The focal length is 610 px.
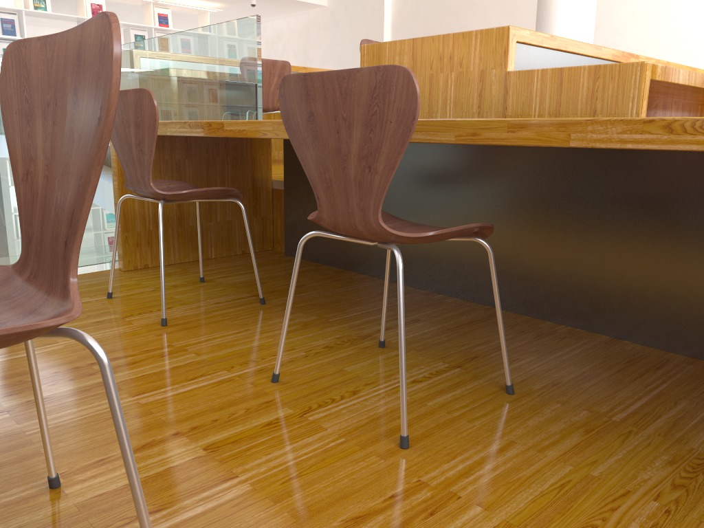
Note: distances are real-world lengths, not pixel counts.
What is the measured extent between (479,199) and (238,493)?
4.47 ft

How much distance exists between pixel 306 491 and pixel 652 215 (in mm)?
1215

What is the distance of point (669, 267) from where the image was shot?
1642 mm

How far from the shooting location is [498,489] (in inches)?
40.0

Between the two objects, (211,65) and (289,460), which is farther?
(211,65)

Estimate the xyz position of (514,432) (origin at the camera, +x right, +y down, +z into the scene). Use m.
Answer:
(0.32, 0.33, 1.21)

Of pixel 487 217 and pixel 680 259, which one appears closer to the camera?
pixel 680 259

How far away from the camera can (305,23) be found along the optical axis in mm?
9313

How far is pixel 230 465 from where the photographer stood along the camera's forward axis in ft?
3.53

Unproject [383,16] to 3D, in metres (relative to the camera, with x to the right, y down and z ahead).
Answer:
(0.41, -3.25, 8.00)

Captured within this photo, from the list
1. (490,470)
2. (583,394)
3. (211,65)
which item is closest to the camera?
(490,470)

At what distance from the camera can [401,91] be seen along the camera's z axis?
104cm

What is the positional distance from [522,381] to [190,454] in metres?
0.78

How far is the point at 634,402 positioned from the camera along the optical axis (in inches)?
53.2

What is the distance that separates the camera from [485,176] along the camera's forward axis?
2.03 m

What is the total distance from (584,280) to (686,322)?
0.30 m

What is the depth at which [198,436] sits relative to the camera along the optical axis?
1177mm

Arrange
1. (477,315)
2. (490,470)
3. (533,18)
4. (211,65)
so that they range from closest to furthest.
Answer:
(490,470) < (477,315) < (211,65) < (533,18)

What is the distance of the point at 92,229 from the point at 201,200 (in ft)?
2.22

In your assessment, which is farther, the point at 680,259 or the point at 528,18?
the point at 528,18

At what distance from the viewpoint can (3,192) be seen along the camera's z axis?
2192mm

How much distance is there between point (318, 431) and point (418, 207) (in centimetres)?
123

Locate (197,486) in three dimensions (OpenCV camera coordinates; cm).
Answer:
(-26, 37, 101)
